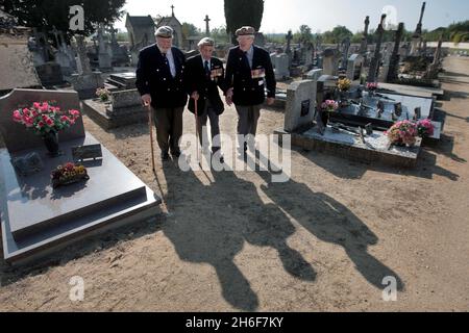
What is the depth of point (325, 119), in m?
6.629
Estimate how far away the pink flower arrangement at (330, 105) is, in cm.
658.6
